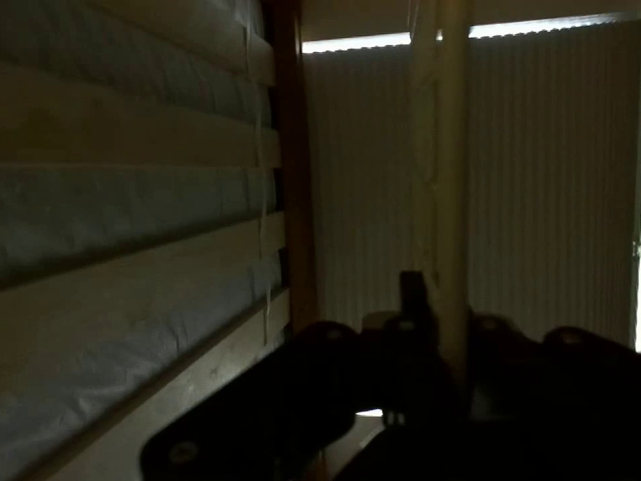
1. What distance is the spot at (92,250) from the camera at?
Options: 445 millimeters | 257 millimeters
445 millimeters
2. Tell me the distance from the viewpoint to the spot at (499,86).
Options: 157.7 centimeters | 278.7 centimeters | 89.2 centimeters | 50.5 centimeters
89.2 centimeters
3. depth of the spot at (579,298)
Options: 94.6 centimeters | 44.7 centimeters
94.6 centimeters
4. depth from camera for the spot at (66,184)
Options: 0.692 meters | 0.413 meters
0.413 meters
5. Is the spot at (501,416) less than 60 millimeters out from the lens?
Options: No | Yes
No
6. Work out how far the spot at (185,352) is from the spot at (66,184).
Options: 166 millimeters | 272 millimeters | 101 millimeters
272 millimeters
